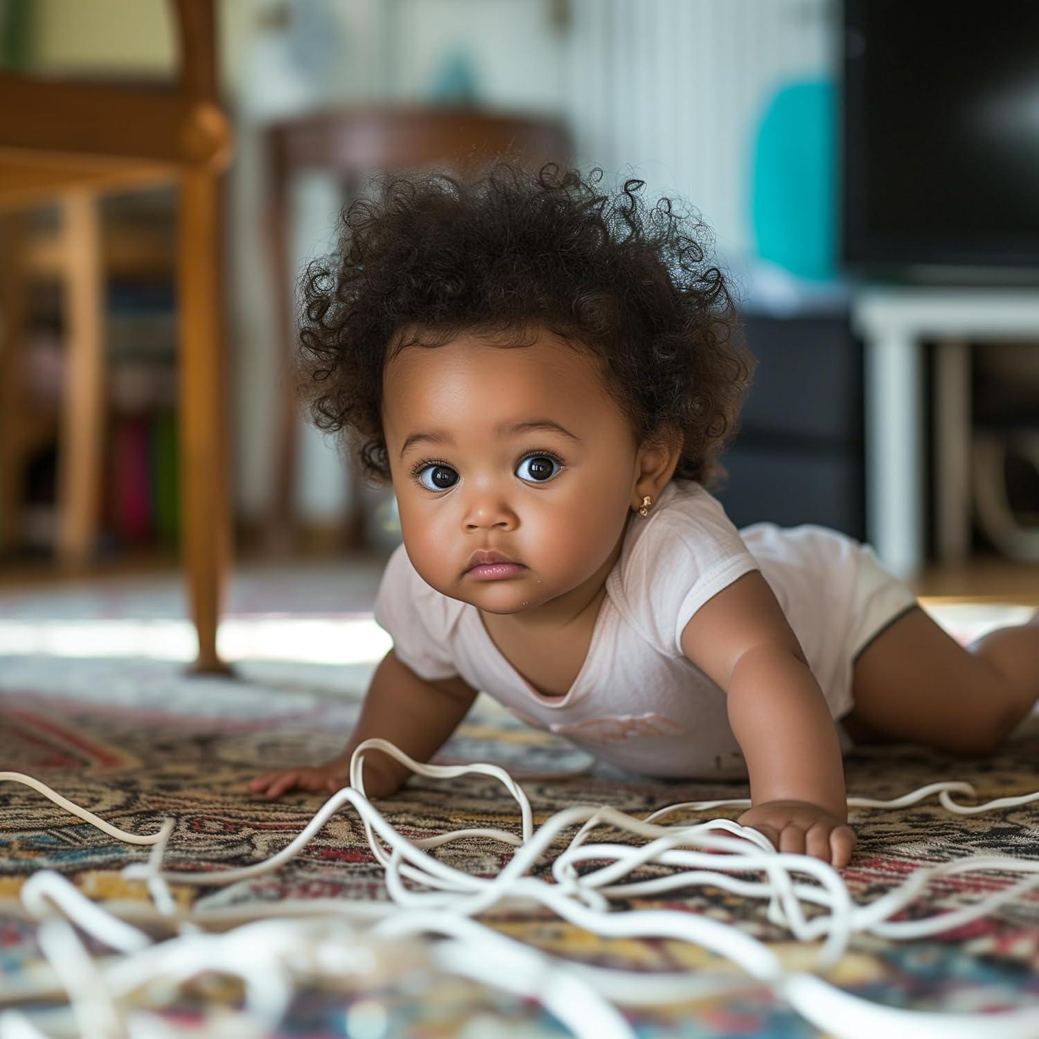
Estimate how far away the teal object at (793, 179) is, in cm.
263.1
